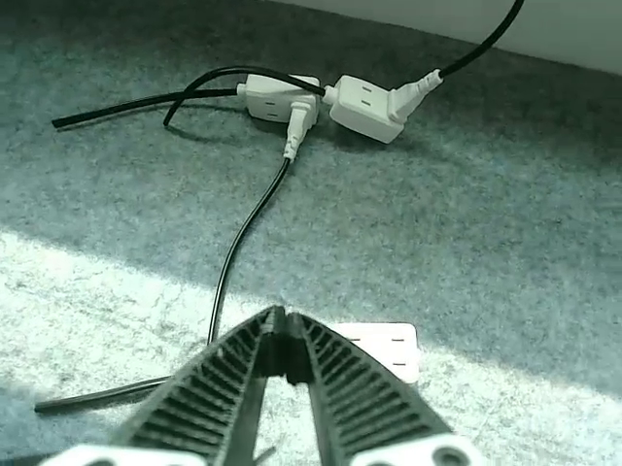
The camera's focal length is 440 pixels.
Prompt: So how much further back is the spot at [181, 105] than the spot at [387, 315], then? Answer in a sentence.
Response: The range offset of the spot at [181, 105] beyond the spot at [387, 315] is 70 mm.

Prompt: In terms of distance from the camera, does the spot at [190, 75] exceed the spot at [493, 240]?
Response: Yes

Prompt: What's the depth to the spot at [593, 91]? Answer in a sentence.
Response: The distance between the camera and the spot at [593, 91] comes out to 345 mm.

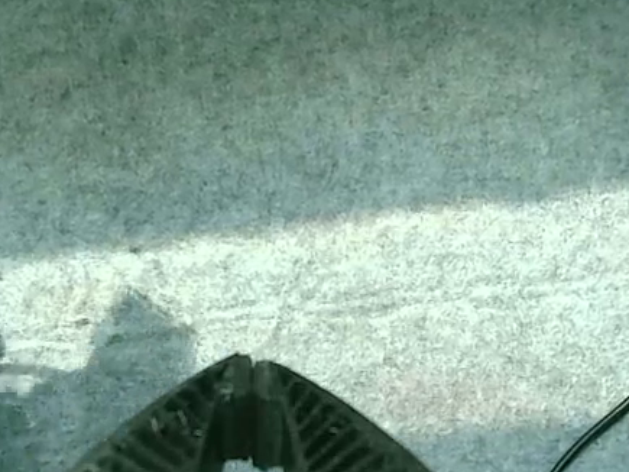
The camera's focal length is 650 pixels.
Prompt: What's the depth to the spot at [133, 171]? Answer in a sentence.
Response: The distance between the camera and the spot at [133, 171] comes out to 265 mm.

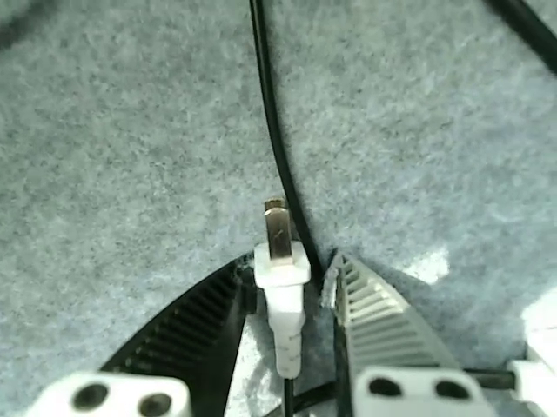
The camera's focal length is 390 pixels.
Prompt: What's the depth to the spot at [527, 307]? Answer in a sentence.
Response: The distance between the camera and the spot at [527, 307] comes out to 118 mm.

